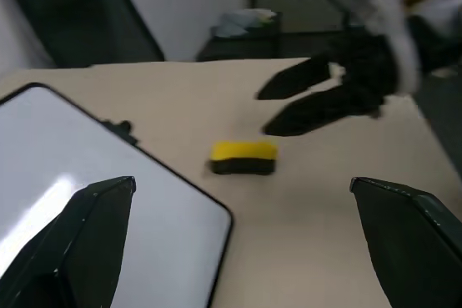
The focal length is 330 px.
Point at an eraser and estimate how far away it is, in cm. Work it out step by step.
Pixel: (243, 158)
Edges: (210, 157), (276, 158)
Apparent span = √((276 − 210)² + (158 − 157)²) = 66 px
Physical span ≈ 7.3 cm
Distance from the camera = focal length × physical span ÷ apparent span = 330 × 7.3 ÷ 66 = 36.5 cm
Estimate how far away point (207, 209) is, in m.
0.301
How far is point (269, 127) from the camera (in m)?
0.296
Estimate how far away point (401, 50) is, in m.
0.241
